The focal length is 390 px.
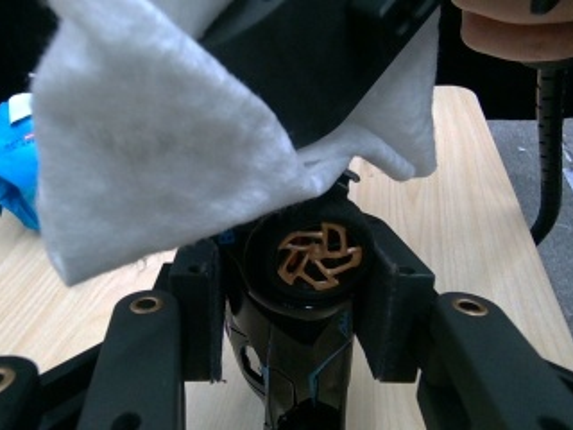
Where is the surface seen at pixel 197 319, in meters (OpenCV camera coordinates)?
(-0.017, 0.020, 0.072)

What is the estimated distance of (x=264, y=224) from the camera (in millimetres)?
77

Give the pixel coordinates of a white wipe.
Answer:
(156, 142)

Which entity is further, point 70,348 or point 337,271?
point 70,348

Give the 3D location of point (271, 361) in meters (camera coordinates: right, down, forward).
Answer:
(-0.004, 0.033, 0.088)

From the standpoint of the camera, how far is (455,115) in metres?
0.371

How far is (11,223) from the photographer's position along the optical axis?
0.299 metres

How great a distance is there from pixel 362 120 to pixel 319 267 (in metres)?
0.030

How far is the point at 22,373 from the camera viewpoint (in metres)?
0.053

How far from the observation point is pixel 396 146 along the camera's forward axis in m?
0.078

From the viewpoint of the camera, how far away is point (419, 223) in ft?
0.875

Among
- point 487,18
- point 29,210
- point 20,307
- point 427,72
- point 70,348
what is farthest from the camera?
point 29,210

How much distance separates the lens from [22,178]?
24.9cm

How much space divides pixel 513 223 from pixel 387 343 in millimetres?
222

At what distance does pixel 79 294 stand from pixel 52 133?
0.236 meters

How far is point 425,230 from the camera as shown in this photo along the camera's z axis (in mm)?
261

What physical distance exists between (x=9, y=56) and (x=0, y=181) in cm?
122.5

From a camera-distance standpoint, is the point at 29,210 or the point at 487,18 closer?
the point at 487,18
